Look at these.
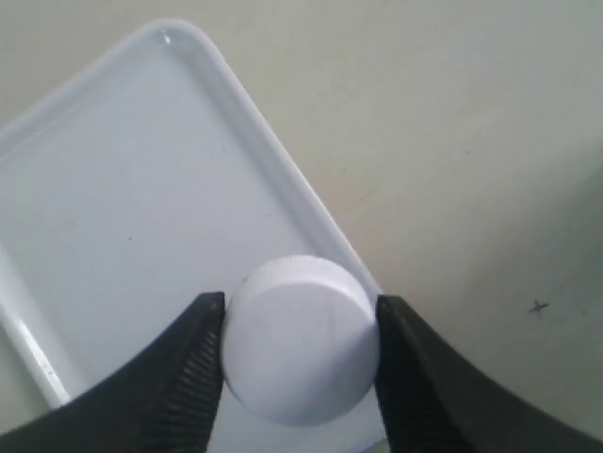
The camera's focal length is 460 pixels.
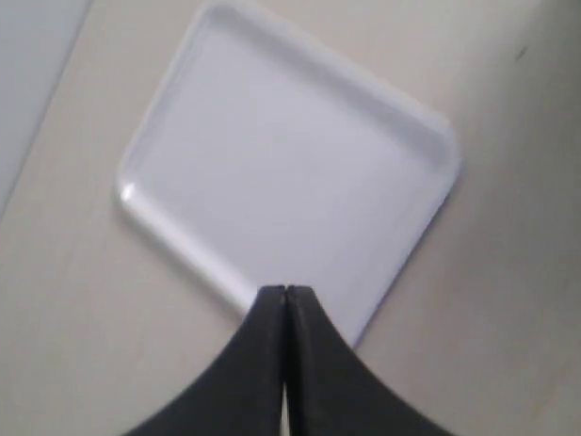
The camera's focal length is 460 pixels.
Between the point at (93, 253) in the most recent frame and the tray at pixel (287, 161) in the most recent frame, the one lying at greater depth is the point at (93, 253) in the most recent frame.
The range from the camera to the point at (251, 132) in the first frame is 264 millimetres.
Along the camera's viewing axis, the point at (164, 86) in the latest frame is 425 millimetres out.
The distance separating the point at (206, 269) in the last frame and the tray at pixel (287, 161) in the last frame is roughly 120 millimetres.
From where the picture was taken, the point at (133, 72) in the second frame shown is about 442 millimetres away.
